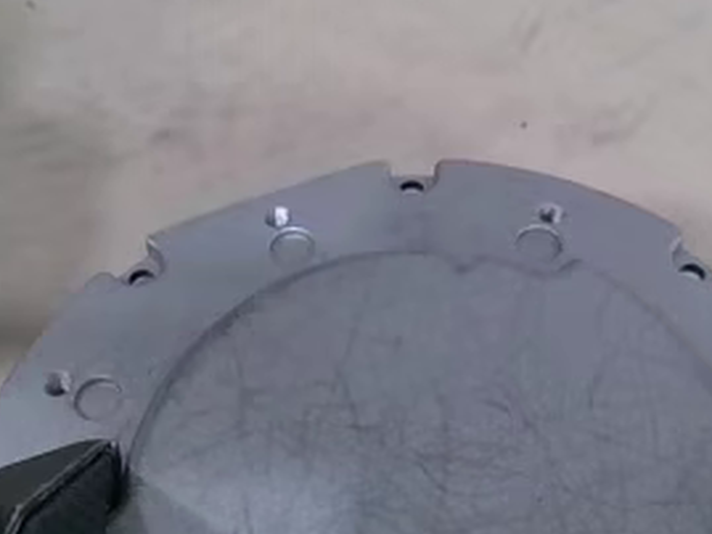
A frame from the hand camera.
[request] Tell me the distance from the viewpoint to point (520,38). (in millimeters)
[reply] Along the camera's viewing axis, point (520,38) is 171 mm out.
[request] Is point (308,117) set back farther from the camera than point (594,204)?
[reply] Yes.
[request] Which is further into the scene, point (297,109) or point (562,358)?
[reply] Seen from the camera, of point (297,109) and point (562,358) the further one is point (297,109).
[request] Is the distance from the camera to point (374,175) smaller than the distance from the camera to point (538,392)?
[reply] No.
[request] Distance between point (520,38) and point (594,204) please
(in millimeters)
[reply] A straight line from point (520,38) to point (594,204) would be 55 mm long.
